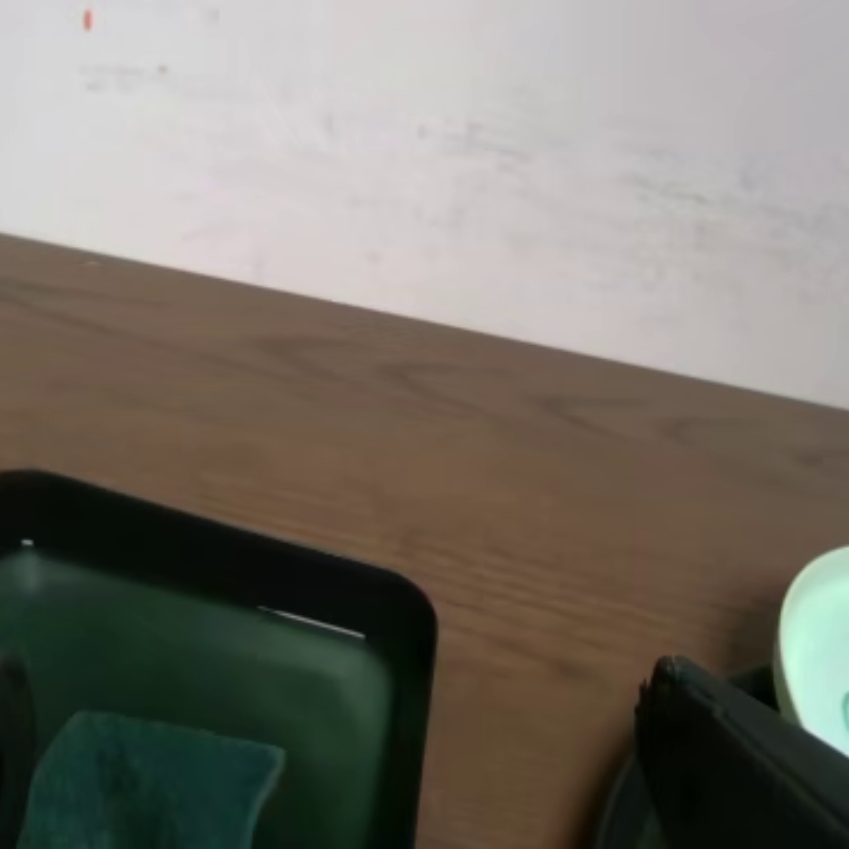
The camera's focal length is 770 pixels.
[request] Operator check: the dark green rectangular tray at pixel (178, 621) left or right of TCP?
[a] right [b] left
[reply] b
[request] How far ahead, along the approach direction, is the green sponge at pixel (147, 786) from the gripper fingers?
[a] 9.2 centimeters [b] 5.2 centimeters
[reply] a
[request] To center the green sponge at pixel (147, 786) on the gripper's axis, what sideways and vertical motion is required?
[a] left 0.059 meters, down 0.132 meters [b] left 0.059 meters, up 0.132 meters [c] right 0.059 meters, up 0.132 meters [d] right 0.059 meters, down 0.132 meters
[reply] a
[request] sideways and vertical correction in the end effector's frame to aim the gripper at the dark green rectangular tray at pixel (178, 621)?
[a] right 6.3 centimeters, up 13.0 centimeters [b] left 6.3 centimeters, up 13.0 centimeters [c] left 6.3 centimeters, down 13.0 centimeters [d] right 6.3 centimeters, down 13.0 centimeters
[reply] c
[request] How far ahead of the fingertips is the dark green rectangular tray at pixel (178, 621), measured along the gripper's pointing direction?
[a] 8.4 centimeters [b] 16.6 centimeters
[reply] b
